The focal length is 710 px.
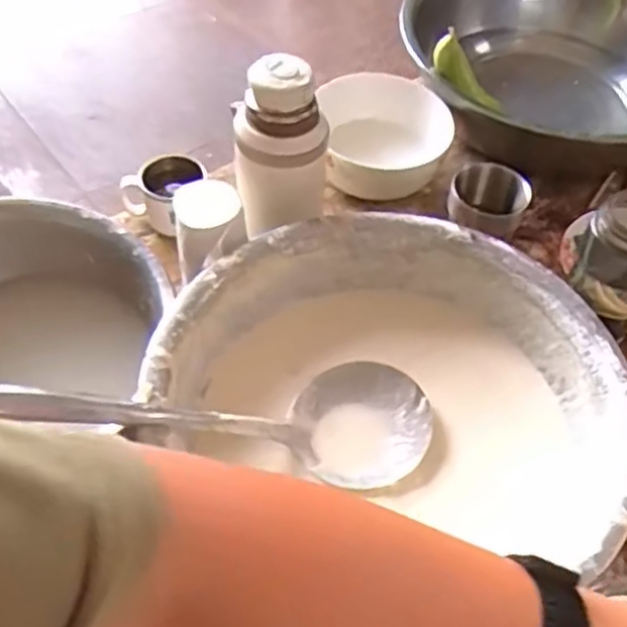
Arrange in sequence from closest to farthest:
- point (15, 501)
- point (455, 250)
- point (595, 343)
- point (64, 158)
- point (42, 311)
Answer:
point (15, 501) → point (595, 343) → point (455, 250) → point (42, 311) → point (64, 158)

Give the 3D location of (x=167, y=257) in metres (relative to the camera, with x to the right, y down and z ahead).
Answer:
(-0.156, -0.059, 0.775)

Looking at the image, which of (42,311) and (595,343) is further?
(42,311)

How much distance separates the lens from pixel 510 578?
24.7cm

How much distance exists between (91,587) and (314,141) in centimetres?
47.8

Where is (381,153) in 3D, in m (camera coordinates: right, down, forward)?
(0.083, -0.193, 0.865)

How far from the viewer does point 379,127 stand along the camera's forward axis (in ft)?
2.745

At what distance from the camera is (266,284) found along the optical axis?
24.29 inches

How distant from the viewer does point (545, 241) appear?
76.8 centimetres

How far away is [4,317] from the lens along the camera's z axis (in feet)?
2.248

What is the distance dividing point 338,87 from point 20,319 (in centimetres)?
40.9

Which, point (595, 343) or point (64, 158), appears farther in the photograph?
point (64, 158)

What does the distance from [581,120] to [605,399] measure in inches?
19.95

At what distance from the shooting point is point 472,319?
637 mm

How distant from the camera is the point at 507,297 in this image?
0.611 m

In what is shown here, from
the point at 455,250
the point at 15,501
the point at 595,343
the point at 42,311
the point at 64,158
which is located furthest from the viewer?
the point at 64,158

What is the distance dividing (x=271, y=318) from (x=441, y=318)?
0.508 feet

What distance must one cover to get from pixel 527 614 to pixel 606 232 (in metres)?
0.375

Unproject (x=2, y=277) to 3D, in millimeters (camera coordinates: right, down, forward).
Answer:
(-281, -32, 667)

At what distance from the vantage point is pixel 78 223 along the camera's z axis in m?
0.632

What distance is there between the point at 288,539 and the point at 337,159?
580 mm

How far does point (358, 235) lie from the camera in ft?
2.054

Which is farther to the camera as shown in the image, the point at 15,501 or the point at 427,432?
the point at 427,432
